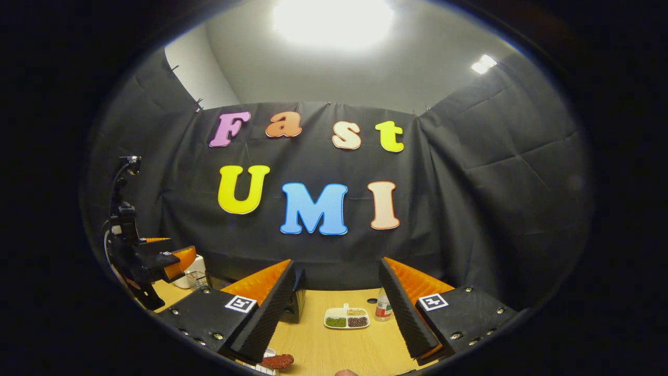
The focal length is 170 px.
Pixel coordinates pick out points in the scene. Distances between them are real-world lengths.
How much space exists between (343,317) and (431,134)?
124.9 centimetres

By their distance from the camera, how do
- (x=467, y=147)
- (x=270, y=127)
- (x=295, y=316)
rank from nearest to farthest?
(x=295, y=316) < (x=467, y=147) < (x=270, y=127)

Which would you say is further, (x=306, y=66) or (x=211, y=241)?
(x=306, y=66)

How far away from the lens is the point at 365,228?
80.4 centimetres

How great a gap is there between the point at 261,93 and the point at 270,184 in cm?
175.1

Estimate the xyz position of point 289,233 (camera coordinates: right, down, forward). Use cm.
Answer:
(-22.3, 23.3, 77.4)

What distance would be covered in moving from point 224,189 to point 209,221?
23.1 cm

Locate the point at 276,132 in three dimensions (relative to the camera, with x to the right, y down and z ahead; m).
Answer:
(-0.355, -0.398, 0.904)

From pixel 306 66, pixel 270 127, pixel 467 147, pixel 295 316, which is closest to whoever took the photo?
pixel 295 316

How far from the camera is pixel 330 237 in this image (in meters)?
0.78

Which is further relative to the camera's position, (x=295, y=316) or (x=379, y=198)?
(x=379, y=198)

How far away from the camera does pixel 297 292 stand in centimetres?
42.1

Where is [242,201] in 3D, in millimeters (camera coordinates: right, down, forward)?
(-493, 59, 795)

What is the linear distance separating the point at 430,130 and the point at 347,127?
591 mm

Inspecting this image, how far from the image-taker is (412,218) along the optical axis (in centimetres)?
83.8

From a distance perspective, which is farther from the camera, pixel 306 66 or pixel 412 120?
pixel 306 66

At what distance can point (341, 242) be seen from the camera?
78.1 centimetres

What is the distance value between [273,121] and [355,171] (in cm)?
62.9

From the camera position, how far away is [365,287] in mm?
715

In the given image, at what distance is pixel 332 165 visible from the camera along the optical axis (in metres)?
0.88

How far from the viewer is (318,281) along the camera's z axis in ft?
2.34

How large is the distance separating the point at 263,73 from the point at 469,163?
89.38 inches

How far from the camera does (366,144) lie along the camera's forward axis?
947mm
